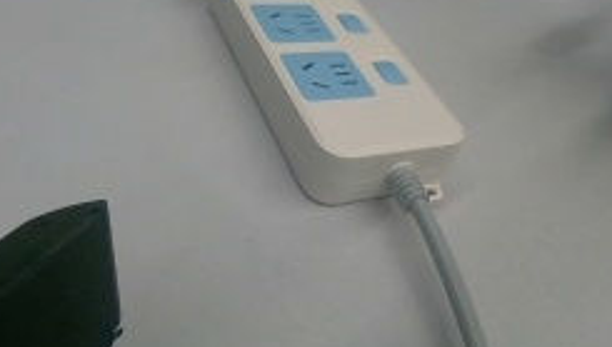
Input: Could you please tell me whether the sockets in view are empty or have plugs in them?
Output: Empty, with no plugs in them
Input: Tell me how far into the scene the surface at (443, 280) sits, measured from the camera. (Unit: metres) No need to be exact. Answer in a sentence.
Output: I'd say 0.19 m.
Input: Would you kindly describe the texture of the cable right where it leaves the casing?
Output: Ribbed, with raised rings
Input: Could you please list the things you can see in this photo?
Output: A white power strip with blue sockets and switches, its grey cable, and a dark object at the lower left, all against a plain grey surface.
